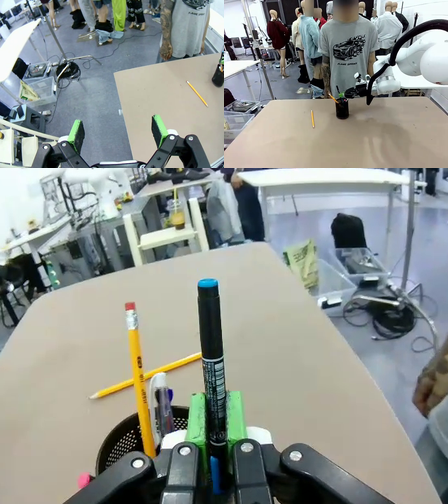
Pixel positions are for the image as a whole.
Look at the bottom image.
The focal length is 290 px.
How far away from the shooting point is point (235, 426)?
0.114 metres

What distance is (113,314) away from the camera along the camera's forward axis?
1.654 feet

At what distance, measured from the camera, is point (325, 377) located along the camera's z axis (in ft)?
1.033

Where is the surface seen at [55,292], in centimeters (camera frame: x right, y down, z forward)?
(-42.0, -11.3, 65.1)

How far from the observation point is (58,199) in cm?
217.1

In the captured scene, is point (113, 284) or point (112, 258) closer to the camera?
point (113, 284)

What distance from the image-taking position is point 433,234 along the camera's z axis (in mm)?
2951

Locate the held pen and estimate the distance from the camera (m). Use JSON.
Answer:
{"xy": [210, 347], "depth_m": 0.114}

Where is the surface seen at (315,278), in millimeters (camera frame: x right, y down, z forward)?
(692, -430, 2128)

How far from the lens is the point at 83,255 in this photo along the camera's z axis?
1923mm

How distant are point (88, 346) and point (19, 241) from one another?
1.936 meters

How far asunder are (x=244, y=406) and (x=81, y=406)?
20.4cm

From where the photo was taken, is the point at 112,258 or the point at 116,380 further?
the point at 112,258

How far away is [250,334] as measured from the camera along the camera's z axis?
0.398 metres

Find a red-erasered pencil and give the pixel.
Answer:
[137, 375]

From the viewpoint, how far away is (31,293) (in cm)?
219.7

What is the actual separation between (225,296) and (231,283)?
0.047 meters

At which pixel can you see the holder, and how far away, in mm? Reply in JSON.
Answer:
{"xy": [125, 442], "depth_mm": 186}

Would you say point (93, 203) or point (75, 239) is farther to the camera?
point (93, 203)

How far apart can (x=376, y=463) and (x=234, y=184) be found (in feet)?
7.313

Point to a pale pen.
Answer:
(162, 398)
